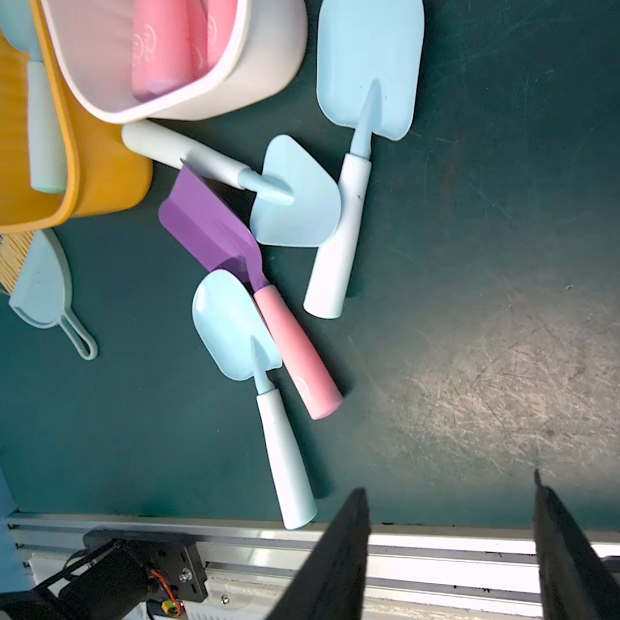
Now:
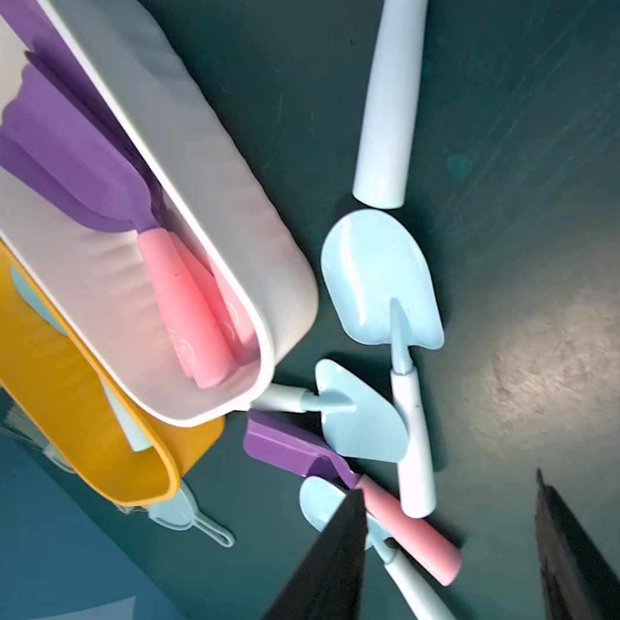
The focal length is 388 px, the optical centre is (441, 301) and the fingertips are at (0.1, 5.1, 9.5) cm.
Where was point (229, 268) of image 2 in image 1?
out of view
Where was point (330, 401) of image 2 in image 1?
[270, 183]
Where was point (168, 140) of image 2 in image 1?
out of view
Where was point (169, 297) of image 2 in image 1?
out of view
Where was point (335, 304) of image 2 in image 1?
[318, 62]
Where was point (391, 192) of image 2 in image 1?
out of view
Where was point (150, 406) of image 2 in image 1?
[78, 89]
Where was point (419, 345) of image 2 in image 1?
[383, 135]
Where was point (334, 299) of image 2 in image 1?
[319, 58]
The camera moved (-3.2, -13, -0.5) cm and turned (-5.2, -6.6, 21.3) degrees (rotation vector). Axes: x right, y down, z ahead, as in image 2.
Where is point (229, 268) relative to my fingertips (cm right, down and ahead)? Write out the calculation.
Match in image 1: out of view, so can't triangulate
Depth ≈ 19.0 cm
Right of the camera = (x − centre x) × depth / focal length = (229 − 441) × 19.0 / 388 = -10.4 cm
Down from the camera = (y − centre y) × depth / focal length = (268 − 301) × 19.0 / 388 = -1.6 cm
From the fingertips = (right, down, depth) − fingertips = (-10.4, -1.6, 19.0) − (0.1, 5.1, 9.5) = (-10.5, -6.7, 9.5) cm
If I closed now, would that point be between the fingertips? no
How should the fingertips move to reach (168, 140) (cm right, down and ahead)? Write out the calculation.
Match in image 1: out of view, so can't triangulate
Depth ≈ 18.4 cm
Right of the camera ≈ -13.0 cm
Down from the camera ≈ -7.1 cm
From the fingertips = (right, down, depth) − fingertips = (-13.0, -7.1, 18.4) − (0.1, 5.1, 9.5) = (-13.1, -12.2, 8.9) cm
If I closed now, would that point be between the fingertips? no
